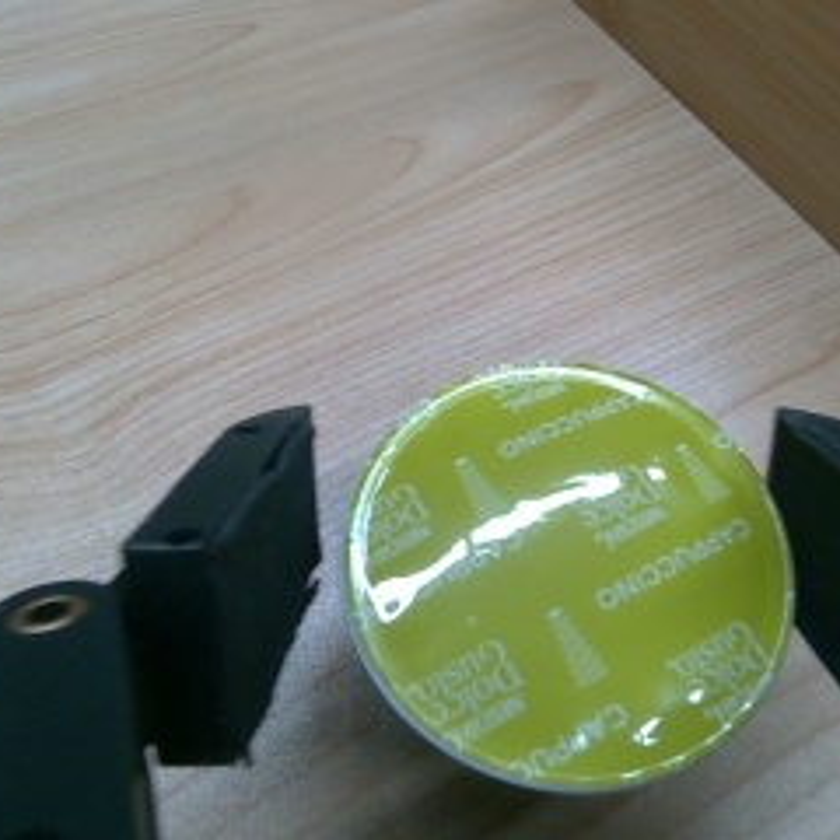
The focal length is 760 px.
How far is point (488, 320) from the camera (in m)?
0.154
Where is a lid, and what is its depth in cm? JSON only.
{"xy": [572, 586], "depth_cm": 7.5}
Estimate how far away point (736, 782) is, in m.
0.111
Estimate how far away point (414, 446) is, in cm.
8.4
